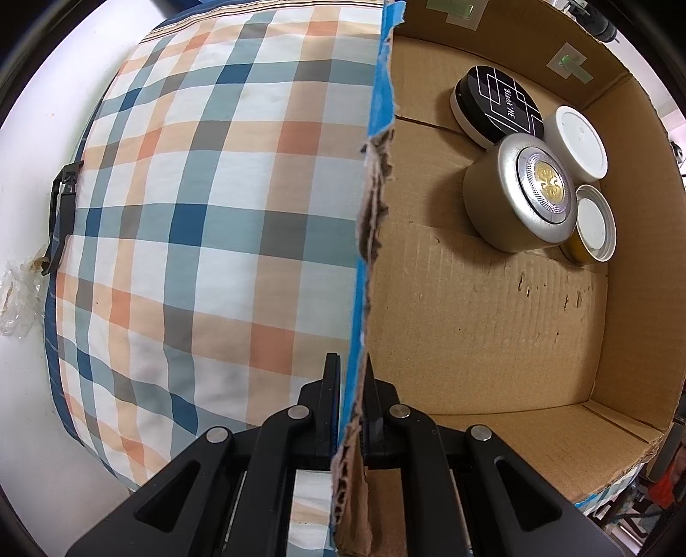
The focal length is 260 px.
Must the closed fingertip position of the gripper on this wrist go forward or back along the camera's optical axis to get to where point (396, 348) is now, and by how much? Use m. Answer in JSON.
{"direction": "forward", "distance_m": 0.029}

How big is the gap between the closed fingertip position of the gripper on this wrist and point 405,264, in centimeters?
7.0

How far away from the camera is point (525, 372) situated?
0.522 feet

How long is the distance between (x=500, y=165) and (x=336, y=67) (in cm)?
16.4

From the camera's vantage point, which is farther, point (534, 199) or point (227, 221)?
point (227, 221)

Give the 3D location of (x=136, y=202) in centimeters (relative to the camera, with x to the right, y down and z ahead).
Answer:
(-18.5, -7.8, 16.9)

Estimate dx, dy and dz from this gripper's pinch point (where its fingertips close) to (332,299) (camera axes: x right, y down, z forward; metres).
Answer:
(-0.008, -0.029, 0.038)

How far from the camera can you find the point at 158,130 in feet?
0.54

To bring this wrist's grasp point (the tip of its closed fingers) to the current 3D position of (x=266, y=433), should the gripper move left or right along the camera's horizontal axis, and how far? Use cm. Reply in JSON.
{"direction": "left", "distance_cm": 2.2}

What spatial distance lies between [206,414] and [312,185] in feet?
0.62

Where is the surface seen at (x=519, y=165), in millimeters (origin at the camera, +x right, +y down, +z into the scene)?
(95, -68, 107)

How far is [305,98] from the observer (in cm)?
16.6

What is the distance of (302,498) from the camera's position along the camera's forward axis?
0.16 metres

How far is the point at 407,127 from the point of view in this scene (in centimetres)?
16.2

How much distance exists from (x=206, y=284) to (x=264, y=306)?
48 mm

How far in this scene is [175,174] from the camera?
0.548ft

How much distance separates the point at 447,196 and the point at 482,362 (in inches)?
4.60

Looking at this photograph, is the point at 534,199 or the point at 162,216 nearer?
the point at 534,199

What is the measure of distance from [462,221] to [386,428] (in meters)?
0.14

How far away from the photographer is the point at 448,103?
0.524 feet

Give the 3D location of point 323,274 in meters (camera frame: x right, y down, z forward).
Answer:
(-0.013, -0.011, 0.168)

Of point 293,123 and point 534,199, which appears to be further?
point 293,123

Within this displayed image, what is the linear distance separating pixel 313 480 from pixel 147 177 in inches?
11.32

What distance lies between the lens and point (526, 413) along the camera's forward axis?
0.506 ft

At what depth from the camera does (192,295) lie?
169 mm
